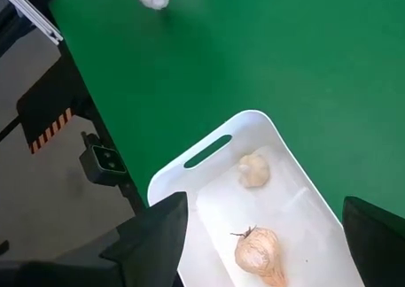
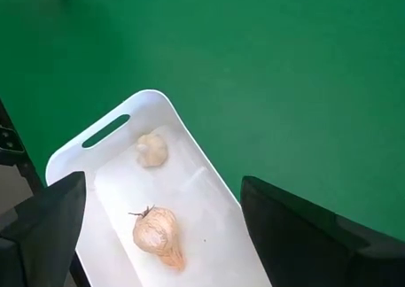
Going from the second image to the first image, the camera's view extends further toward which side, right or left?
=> left
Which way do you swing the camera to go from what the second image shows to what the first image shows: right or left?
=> left
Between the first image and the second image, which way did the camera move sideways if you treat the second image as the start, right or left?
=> left
